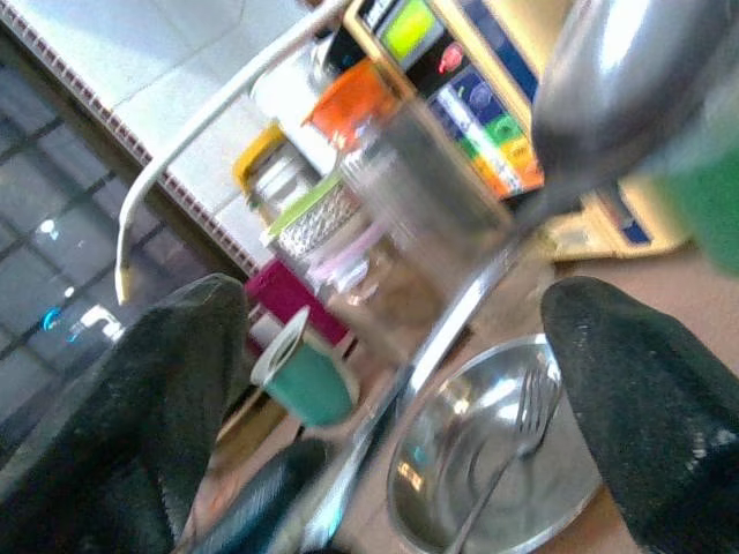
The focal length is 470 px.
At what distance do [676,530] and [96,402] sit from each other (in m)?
0.08

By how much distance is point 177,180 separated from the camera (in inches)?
35.00

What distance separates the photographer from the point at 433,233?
393 millimetres

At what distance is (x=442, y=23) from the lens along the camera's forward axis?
306 millimetres

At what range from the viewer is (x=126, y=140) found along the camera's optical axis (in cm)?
90.0

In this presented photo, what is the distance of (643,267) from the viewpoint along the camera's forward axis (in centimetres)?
35.0

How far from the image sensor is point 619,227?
1.063 feet

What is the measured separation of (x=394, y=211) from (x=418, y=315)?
10.2 centimetres

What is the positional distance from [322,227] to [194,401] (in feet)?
1.18

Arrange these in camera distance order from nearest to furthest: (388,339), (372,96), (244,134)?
1. (372,96)
2. (388,339)
3. (244,134)

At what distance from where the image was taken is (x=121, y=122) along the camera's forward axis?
2.919 ft

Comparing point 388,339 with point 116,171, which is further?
point 116,171

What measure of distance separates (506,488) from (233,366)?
24.4 centimetres

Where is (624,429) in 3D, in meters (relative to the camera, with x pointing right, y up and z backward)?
(0.041, -0.025, -0.073)

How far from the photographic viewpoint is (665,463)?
6.4cm

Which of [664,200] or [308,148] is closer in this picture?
[664,200]

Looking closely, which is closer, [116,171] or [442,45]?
[442,45]

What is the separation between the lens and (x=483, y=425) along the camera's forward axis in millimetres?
332

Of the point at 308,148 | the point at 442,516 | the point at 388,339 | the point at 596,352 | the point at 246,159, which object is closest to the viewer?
the point at 596,352

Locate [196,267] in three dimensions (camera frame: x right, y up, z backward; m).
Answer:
(-0.359, 0.009, -0.976)

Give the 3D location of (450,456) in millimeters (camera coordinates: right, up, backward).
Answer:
(59, -132, -329)

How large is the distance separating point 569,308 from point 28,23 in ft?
3.63

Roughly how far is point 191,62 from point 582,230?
2.800ft
